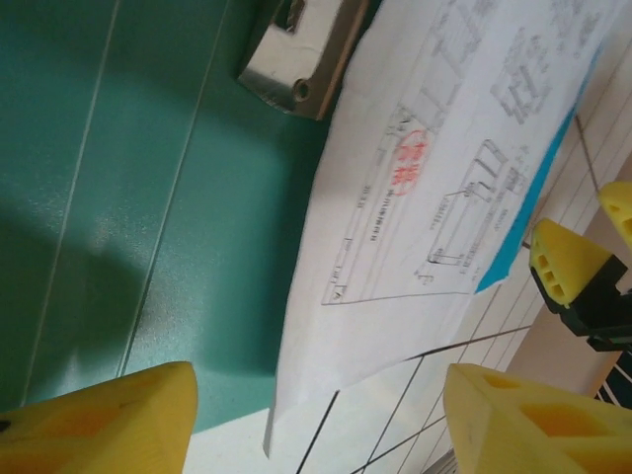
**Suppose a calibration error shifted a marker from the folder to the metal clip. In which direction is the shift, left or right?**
Right.

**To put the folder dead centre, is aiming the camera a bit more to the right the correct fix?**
No.

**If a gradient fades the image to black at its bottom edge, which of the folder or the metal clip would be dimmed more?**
The folder.

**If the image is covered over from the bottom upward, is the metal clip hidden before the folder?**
No.

